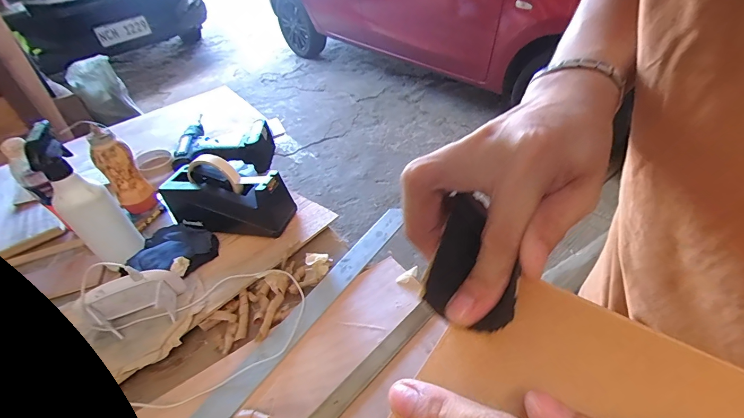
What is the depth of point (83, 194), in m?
0.538
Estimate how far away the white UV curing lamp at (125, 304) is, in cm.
48.7
